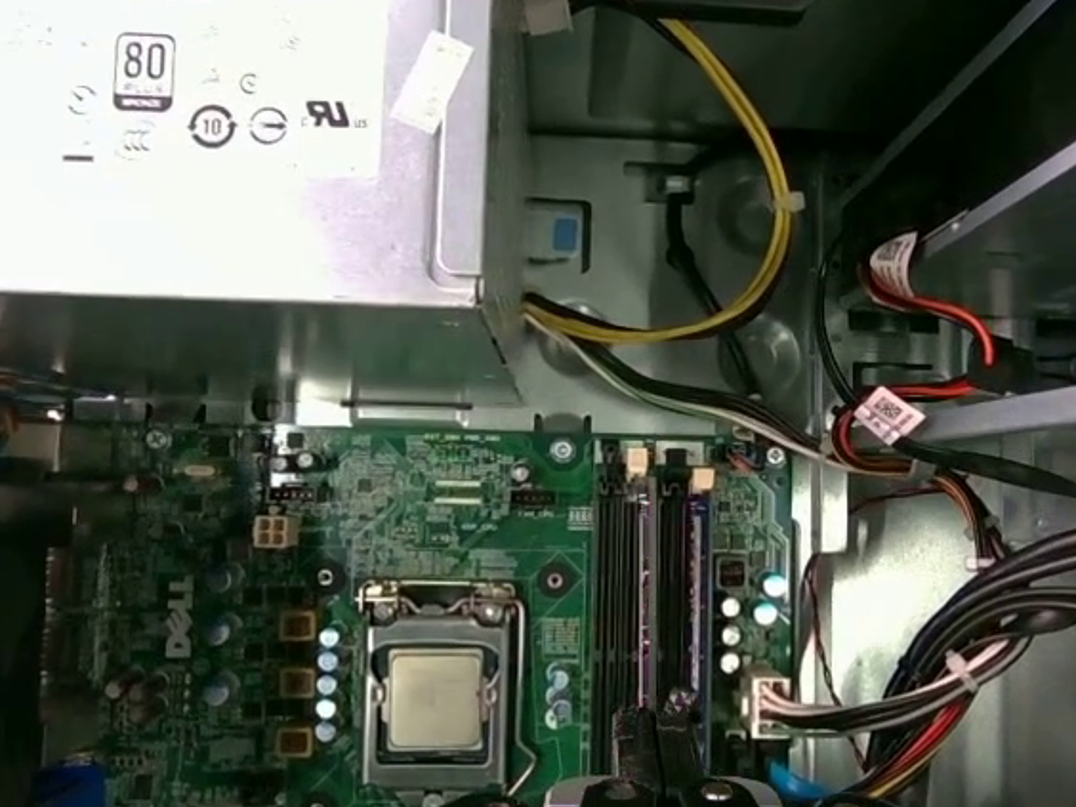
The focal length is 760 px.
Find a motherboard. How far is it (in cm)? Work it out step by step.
Position in the image: (332, 632)
Edges: (75, 657), (792, 657)
Apparent span = 792 - 75 = 717 px
Real span ~ 23.3 cm
Distance = focal length * real span / apparent span = 760 * 23.3 / 717 = 24.7 cm
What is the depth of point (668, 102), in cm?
24.6
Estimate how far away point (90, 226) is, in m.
0.11
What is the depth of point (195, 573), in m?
0.24
